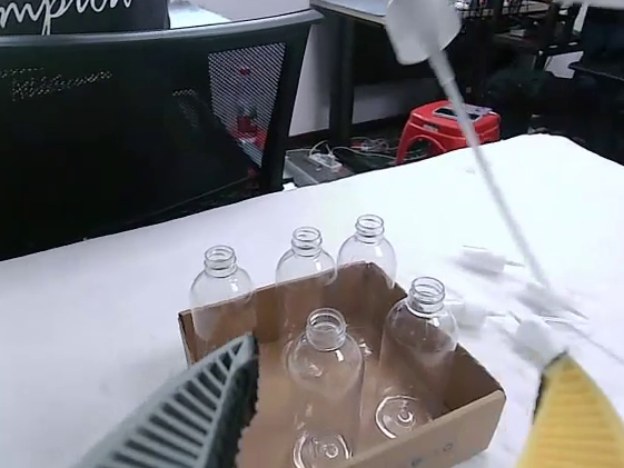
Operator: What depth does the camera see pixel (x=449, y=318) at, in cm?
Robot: The depth is 28.4 centimetres.
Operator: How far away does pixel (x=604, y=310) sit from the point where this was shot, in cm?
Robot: That's 42.2 centimetres.
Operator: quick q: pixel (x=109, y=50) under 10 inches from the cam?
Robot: no
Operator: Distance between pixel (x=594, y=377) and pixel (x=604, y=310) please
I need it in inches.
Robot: Around 3.2 inches, point to point.
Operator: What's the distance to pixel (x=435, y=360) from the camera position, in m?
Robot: Approximately 0.280 metres.
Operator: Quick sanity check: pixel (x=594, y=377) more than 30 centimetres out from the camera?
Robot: yes
